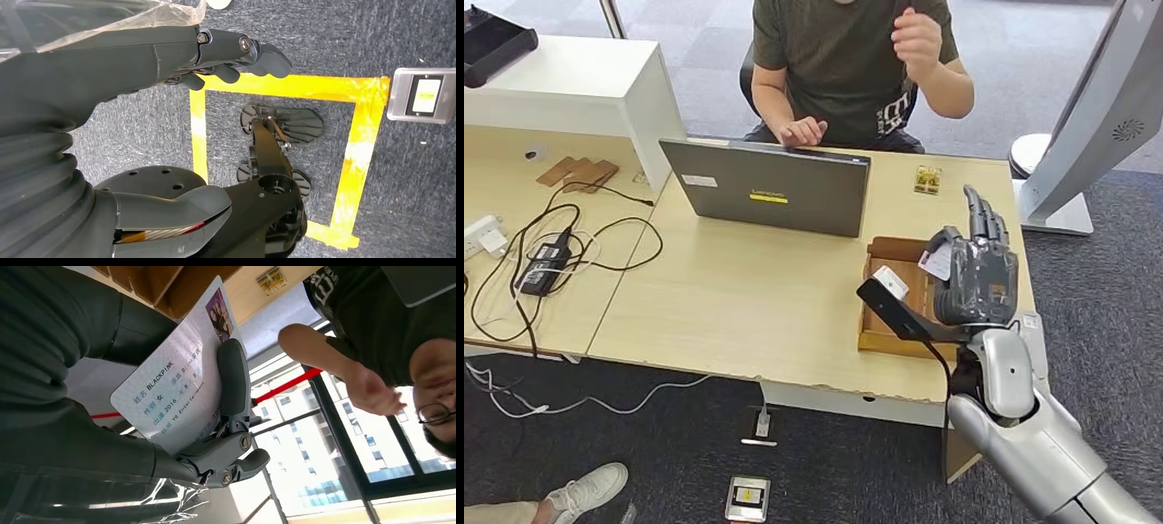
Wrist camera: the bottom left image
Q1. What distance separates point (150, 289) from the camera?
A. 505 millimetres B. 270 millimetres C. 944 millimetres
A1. B.

